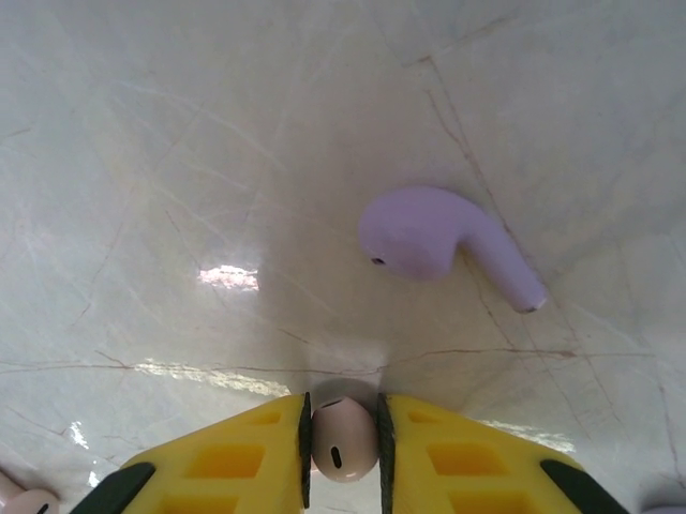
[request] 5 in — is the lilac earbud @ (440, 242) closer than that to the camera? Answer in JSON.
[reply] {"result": true}
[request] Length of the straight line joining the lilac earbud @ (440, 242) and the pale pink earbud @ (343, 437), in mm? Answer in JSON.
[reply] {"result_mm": 47}
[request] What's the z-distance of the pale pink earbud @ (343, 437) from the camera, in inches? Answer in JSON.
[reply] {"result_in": 3.4}
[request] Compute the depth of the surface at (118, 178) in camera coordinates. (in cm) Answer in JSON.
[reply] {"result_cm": 7.6}
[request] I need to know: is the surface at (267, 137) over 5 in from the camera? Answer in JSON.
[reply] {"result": false}
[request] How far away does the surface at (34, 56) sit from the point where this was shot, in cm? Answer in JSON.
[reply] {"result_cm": 6.8}
